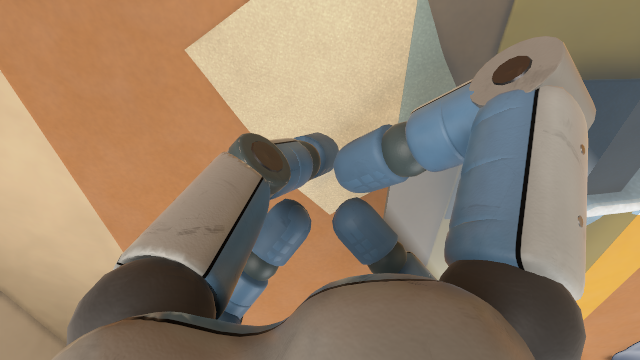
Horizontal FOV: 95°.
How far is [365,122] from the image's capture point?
26.9 centimetres

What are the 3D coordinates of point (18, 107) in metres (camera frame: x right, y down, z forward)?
(-1.050, -0.253, 1.033)

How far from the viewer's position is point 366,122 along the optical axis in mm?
269

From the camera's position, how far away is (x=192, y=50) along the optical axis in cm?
23.4

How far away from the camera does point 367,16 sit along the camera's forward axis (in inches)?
8.71

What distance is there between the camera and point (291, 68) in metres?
0.244

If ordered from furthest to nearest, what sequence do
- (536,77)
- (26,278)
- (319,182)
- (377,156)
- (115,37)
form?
(26,278) → (319,182) → (115,37) → (377,156) → (536,77)

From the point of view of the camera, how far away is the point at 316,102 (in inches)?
10.34

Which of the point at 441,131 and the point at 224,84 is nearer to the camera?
the point at 441,131

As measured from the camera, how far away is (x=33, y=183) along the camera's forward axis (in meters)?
1.240

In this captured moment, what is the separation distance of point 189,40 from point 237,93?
0.171ft

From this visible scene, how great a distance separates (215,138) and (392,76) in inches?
6.77

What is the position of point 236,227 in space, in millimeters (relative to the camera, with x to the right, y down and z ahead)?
(-19, 11, 67)

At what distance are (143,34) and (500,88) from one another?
255 mm

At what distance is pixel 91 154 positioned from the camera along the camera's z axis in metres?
0.295

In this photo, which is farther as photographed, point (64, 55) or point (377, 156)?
point (64, 55)

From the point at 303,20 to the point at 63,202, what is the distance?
61.95 inches

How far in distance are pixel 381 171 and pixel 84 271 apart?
2.065 metres

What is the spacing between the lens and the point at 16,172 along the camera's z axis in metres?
1.204

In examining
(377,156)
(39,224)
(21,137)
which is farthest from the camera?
(39,224)

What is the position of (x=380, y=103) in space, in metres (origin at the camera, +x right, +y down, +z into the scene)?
(0.053, -0.068, 0.262)

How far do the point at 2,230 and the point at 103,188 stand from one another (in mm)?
1697

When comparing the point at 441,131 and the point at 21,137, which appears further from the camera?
the point at 21,137
